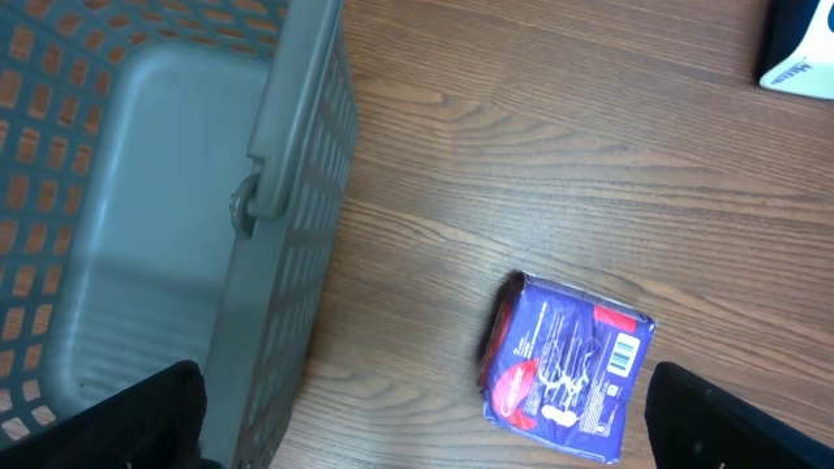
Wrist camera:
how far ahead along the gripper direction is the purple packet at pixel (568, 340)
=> About 20.3 cm
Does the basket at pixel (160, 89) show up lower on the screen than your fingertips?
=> No
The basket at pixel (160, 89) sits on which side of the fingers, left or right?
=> Left
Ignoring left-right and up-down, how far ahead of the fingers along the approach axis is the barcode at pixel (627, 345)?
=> About 20.1 cm
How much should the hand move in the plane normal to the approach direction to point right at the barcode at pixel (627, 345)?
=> Right: 17.2 cm, then down: 16.2 cm
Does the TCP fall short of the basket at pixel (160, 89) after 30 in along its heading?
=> No
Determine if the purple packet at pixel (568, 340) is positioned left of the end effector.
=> No
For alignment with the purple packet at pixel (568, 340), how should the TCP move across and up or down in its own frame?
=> Right: 12.3 cm, then down: 15.8 cm
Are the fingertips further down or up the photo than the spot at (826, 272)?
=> Down
